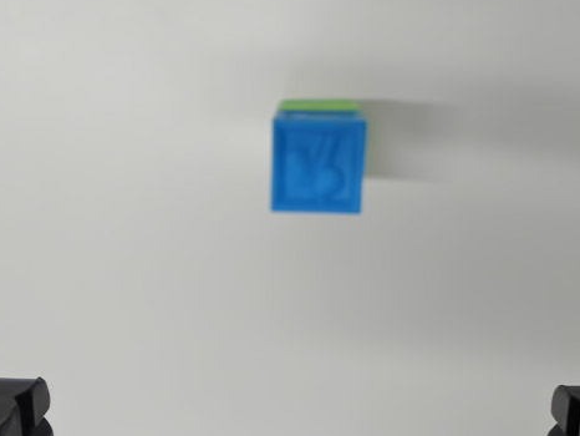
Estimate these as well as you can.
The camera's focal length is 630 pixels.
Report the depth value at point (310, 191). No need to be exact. Roughly 37 centimeters from the viewpoint.
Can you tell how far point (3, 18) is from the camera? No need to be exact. I'd estimate 45 centimeters.
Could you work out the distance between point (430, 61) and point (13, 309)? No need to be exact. 37 centimeters or so.
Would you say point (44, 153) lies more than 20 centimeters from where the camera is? yes
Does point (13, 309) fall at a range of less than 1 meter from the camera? yes
